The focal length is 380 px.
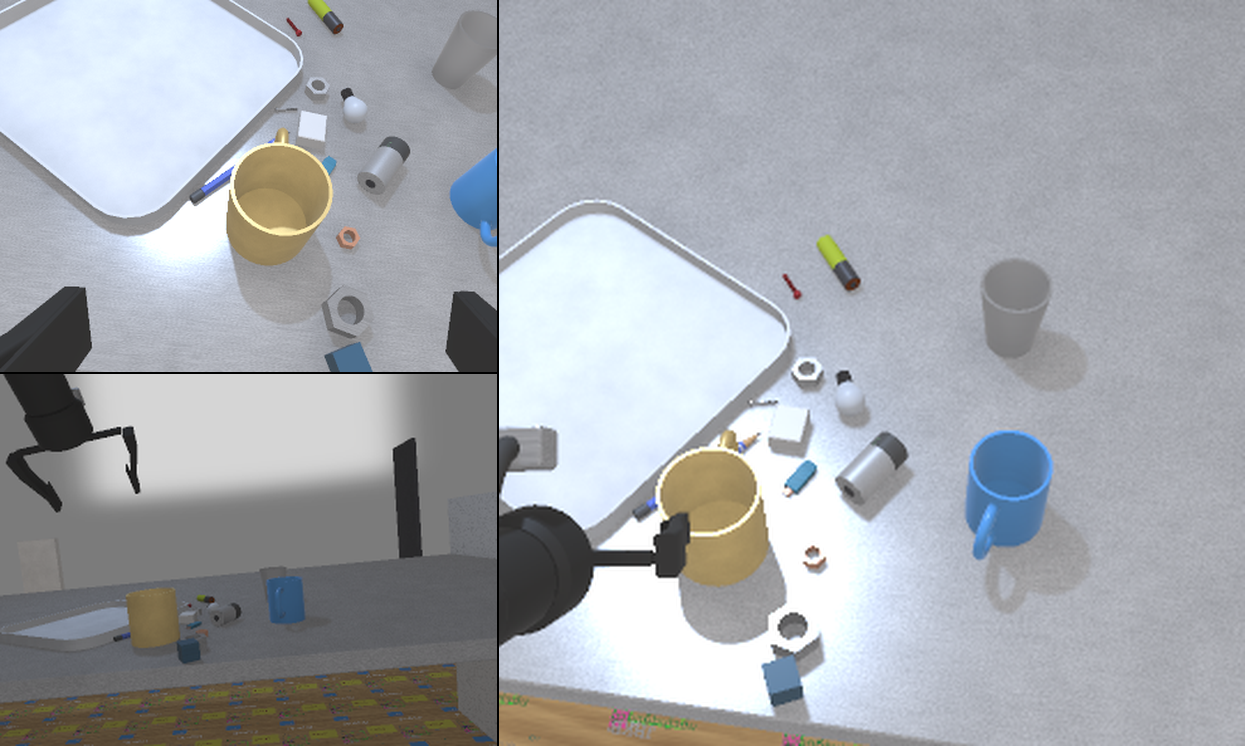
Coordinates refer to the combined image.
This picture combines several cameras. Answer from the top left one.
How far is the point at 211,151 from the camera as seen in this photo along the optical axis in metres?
0.407

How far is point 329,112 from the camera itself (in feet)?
1.482

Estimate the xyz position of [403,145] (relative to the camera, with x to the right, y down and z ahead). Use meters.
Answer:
(0.169, -0.045, 0.400)

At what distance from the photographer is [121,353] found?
0.316m

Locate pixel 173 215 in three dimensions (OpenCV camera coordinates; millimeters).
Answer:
(-73, 29, 373)

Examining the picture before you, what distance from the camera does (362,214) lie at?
0.394 meters

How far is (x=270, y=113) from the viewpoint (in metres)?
0.442

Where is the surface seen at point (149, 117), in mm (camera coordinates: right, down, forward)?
(-108, -75, 419)

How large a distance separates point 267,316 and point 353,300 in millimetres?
81

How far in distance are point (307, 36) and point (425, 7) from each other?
217mm

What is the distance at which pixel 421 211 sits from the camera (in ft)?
1.318

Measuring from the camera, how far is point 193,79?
0.449 meters

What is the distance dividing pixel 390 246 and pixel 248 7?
0.373 m

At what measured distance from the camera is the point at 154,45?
0.467 meters

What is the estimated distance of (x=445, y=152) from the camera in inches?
17.39
